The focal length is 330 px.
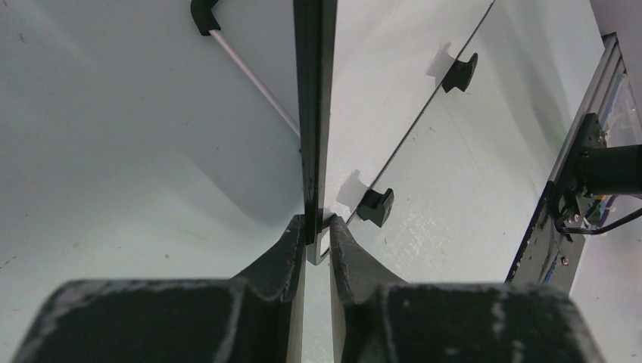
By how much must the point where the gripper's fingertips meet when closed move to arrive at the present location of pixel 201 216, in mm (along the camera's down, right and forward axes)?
(0, -64, 26)

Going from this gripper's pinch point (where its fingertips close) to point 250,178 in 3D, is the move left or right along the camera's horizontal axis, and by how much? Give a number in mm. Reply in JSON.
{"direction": "left", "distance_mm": 41}

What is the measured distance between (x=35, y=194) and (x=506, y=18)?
17.71 inches

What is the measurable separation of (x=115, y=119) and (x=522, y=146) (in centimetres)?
39.9

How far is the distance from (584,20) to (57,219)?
0.70m

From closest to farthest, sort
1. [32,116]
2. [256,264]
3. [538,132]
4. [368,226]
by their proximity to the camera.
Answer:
[256,264] → [32,116] → [368,226] → [538,132]

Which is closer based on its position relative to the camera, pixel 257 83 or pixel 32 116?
pixel 32 116

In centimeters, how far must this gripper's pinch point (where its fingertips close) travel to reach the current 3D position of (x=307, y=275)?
7.5

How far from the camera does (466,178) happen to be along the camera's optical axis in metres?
0.31

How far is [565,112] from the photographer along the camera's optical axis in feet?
1.48

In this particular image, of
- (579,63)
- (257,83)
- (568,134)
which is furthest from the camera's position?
(579,63)

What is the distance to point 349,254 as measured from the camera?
0.312 feet

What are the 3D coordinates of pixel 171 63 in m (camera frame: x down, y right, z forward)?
(-0.062, -0.080, 0.169)

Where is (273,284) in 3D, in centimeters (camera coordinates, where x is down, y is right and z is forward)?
(2.3, -1.1, 7.2)

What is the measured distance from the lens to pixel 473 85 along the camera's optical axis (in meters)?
0.33

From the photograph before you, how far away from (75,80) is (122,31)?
3.3 centimetres

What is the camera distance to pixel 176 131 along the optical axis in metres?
0.17

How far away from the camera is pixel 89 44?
150mm

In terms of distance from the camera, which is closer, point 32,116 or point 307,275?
point 32,116

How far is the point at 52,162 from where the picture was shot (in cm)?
14.1

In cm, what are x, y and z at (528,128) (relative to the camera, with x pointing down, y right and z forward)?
(-6.4, 24.5, 38.7)

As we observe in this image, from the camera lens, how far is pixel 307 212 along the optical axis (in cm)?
12.2

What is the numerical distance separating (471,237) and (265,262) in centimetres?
27.4

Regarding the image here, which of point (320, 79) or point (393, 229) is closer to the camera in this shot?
point (320, 79)

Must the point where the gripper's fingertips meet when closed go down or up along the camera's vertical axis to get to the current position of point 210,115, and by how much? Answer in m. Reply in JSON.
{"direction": "up", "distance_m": 0.056}

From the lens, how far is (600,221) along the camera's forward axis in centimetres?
47.3

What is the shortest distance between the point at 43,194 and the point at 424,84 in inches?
10.33
